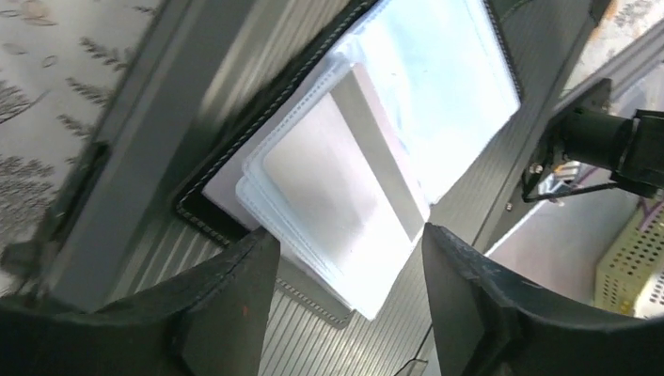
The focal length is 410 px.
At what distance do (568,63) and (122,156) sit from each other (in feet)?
0.800

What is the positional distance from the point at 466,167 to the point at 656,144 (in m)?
0.317

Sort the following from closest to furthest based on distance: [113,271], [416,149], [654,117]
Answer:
[113,271] → [416,149] → [654,117]

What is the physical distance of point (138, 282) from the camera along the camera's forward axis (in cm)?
14.0

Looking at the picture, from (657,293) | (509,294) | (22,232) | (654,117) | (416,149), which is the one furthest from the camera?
(657,293)

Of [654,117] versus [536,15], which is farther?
[654,117]

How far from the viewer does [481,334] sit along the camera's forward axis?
3.14 inches

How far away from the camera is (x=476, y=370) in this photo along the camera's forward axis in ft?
0.272

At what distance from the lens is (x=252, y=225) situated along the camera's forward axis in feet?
0.504

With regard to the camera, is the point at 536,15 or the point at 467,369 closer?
the point at 467,369

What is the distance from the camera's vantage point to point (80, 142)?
204 mm

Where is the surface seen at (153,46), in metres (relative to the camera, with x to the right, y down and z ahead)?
(-0.089, -0.071, 0.207)

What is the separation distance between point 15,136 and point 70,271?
0.094m

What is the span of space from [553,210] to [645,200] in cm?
41.3

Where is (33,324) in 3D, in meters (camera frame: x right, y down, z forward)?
(-0.029, 0.013, 0.041)

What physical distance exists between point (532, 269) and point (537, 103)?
1.374ft

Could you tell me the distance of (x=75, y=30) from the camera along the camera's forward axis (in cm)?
18.9

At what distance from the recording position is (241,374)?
0.101 metres

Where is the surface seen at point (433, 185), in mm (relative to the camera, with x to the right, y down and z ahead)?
(49, -1, 191)

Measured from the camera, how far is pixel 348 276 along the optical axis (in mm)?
176

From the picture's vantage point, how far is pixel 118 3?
0.637ft

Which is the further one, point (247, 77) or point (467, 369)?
point (247, 77)

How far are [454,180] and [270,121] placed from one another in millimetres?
101
